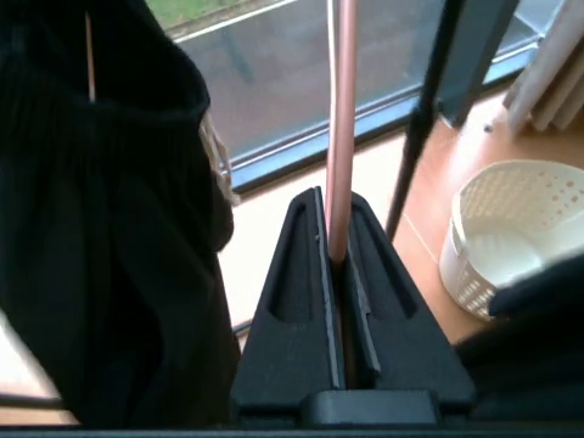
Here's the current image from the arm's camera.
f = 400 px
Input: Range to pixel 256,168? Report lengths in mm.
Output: 1359 millimetres
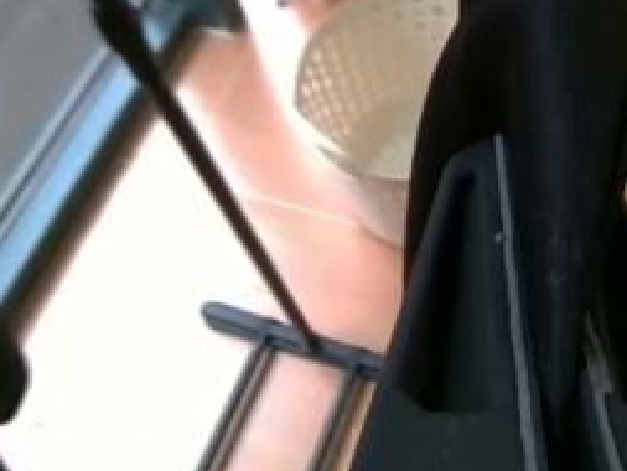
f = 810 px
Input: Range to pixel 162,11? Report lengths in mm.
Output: 1666 millimetres
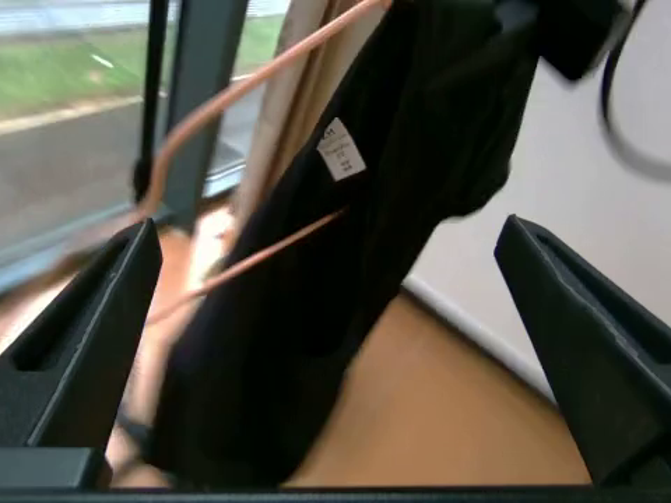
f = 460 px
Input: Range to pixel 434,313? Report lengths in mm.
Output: 1713 millimetres
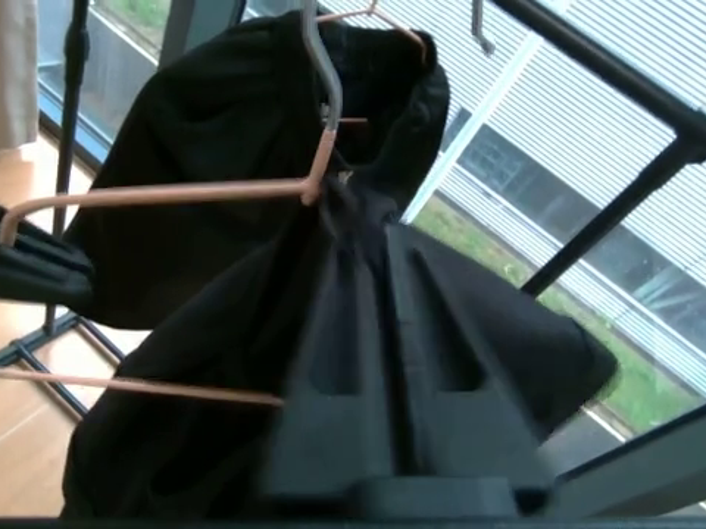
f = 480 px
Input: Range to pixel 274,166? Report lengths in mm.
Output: 480 millimetres
